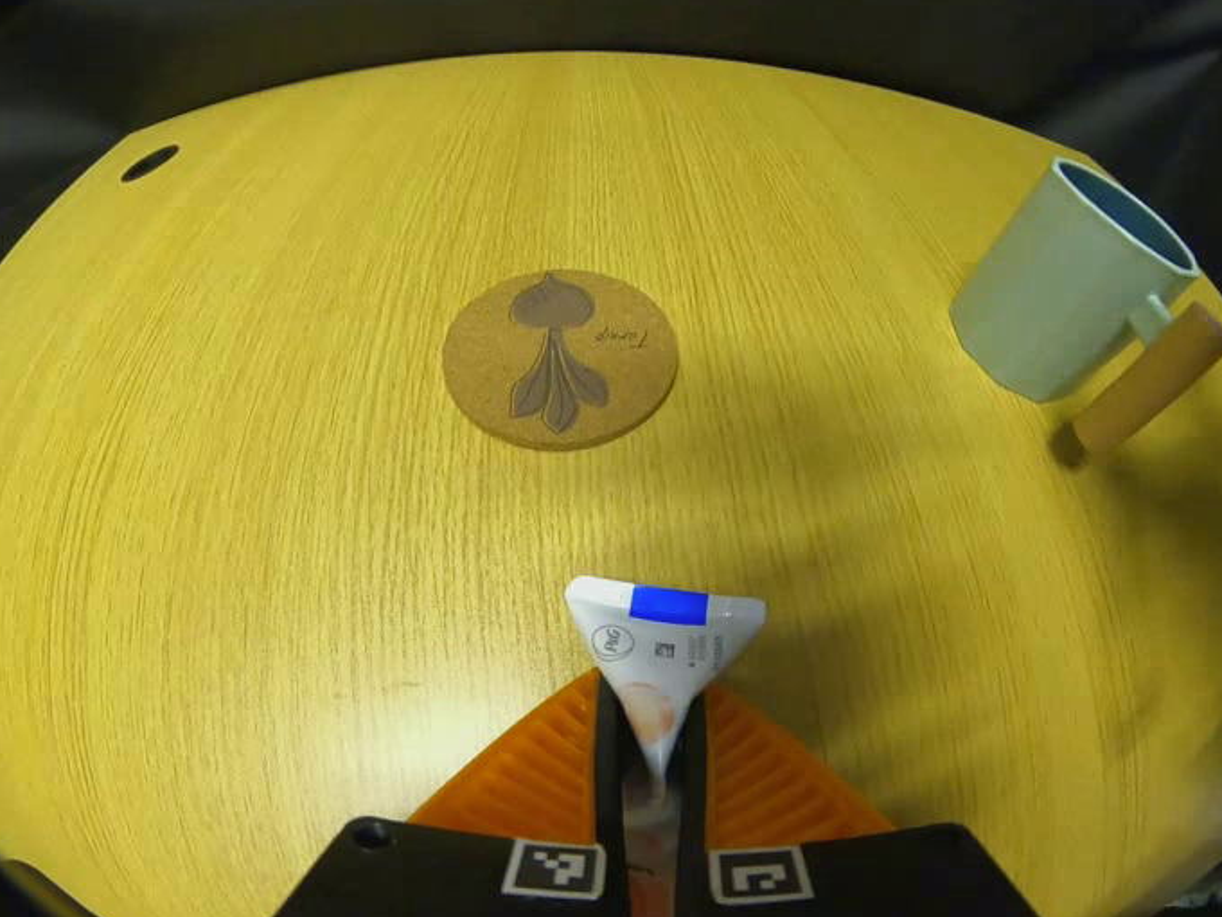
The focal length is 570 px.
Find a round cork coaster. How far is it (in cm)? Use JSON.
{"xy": [561, 340], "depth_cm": 20.0}
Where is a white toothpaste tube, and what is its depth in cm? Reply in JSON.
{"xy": [665, 637], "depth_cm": 12.1}
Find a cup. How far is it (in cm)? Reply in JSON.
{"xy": [1080, 277], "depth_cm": 16.0}
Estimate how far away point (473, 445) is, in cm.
17.9
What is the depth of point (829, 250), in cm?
25.1
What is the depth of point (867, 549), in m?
0.17
